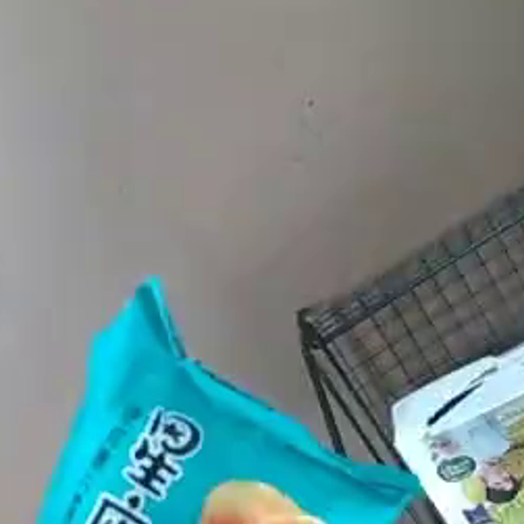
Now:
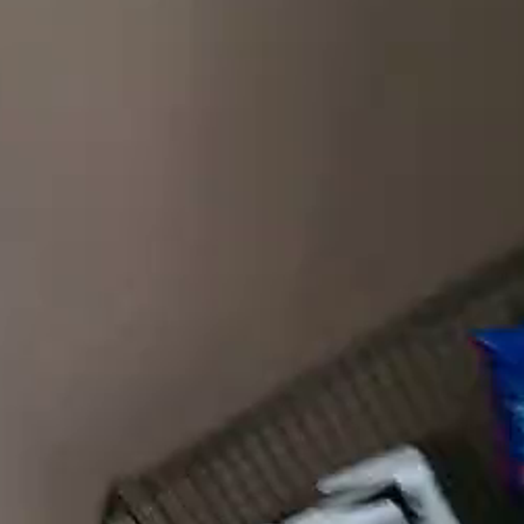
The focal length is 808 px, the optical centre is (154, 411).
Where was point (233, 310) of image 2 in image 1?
[452, 105]
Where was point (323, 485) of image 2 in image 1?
out of view
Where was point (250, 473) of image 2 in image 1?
[459, 297]
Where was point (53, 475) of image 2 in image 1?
[233, 304]
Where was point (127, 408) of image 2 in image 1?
[321, 226]
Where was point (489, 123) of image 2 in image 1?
out of view
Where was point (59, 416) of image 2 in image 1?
[242, 238]
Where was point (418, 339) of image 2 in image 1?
out of view
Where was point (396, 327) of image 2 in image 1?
out of view
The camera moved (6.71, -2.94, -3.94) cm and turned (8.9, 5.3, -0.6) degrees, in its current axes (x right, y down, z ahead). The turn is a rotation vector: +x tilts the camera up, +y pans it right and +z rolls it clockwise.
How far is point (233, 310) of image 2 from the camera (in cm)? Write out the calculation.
Same point in image 1: (452, 105)
Lens distortion: small
Without the rotation = (452, 105) rotated by (-8.9, -5.3, 0.6) degrees = (361, 251)
Parallax in x = 361 − 233 = 128 px
Pixels from centre = 361 − 154 = 207 px
Depth = (focal length × move right − pixels from centre × move ahead) ÷ parallax = (808 × 6.71 − 207 × (-3.94)) ÷ 128 = (5421.68 − (-815.58)) ÷ 128 = 6237.26 ÷ 128 = 48.7 cm
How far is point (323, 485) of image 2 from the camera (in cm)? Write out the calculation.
Same point in image 1: out of view, so can't triangulate
Estimated depth ≈ 49.5 cm
